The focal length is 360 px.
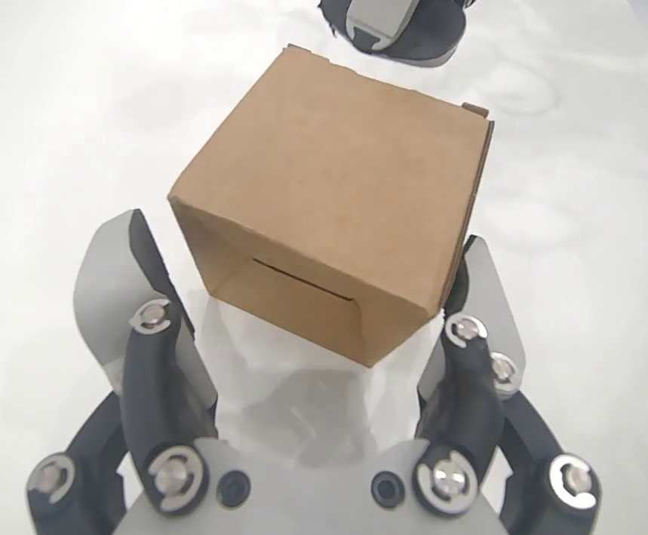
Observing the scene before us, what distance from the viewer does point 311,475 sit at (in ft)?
0.203

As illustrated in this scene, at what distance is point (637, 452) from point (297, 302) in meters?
0.164

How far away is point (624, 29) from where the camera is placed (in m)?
0.322

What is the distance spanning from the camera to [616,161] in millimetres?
237

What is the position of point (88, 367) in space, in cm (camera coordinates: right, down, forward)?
(-9.7, 4.1, 14.7)

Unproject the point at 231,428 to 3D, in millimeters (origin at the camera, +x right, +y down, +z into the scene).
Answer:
(-36, 62, 144)

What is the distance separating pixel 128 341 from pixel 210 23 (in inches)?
10.77

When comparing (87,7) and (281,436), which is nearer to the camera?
(281,436)

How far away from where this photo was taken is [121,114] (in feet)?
0.687

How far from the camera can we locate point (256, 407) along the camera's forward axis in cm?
14.8

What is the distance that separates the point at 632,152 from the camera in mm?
243

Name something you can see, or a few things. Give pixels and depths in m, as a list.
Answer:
- carton [339,176]: 0.105 m

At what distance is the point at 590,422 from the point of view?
0.525ft

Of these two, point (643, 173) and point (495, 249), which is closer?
point (495, 249)

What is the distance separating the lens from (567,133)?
0.798 ft

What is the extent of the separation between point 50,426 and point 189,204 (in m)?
0.111

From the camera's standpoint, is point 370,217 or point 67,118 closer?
point 370,217

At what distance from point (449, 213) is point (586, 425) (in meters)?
0.128
